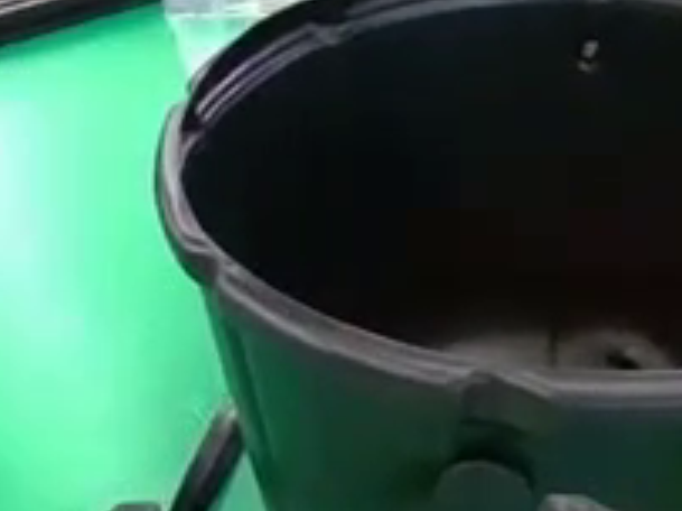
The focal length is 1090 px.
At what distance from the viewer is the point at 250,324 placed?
0.676 ft

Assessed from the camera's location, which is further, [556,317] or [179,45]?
[179,45]

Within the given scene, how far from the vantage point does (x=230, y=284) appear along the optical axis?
0.678ft

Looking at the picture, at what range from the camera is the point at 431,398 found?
7.38 inches

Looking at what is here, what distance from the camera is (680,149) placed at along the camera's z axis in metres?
0.33

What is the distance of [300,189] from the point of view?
1.017 ft

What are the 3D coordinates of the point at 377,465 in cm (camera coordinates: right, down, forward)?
(0.7, 4.2, 21.3)

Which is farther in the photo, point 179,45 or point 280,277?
point 179,45

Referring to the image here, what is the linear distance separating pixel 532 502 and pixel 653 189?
6.36 inches

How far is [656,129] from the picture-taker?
326 mm

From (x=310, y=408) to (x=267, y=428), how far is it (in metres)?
0.03

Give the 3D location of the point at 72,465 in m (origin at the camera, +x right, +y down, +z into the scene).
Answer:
(-0.089, 0.069, 0.349)

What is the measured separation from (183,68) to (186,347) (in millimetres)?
215

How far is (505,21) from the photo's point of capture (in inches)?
12.60

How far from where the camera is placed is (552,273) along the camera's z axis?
35.7cm

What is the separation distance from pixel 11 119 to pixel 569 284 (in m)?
0.30
